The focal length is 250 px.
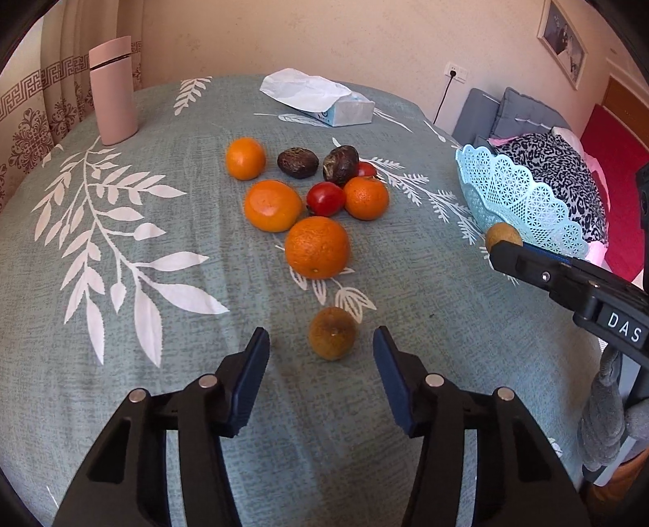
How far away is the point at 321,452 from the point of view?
9.5cm

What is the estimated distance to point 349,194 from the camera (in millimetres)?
194

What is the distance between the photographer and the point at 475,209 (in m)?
0.221

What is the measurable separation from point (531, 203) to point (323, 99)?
338 mm

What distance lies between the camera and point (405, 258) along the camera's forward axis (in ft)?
0.622

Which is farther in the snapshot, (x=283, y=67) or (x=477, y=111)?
(x=477, y=111)

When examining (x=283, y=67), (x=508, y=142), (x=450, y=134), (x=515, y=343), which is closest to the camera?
(x=515, y=343)

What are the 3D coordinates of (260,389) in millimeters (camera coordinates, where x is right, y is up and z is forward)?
(-32, -63, 112)

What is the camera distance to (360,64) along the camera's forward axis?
0.878 metres

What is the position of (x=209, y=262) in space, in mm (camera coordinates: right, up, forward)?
(-76, 1, 155)

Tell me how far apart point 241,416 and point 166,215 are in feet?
0.552

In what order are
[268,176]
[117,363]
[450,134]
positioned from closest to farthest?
[117,363], [268,176], [450,134]

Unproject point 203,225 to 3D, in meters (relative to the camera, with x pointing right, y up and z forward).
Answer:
(-0.091, 0.029, 0.173)

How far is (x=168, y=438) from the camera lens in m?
0.082

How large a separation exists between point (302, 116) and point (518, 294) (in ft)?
1.211

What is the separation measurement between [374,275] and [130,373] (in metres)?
0.169

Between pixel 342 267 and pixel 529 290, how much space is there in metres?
0.216

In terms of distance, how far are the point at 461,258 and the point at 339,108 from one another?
25.5 centimetres

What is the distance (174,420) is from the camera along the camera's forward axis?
0.059 m

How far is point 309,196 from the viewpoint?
0.622 ft

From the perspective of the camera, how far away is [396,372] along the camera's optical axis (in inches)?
3.25

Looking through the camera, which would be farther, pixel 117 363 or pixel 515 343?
pixel 515 343

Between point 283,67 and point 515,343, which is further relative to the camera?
point 283,67
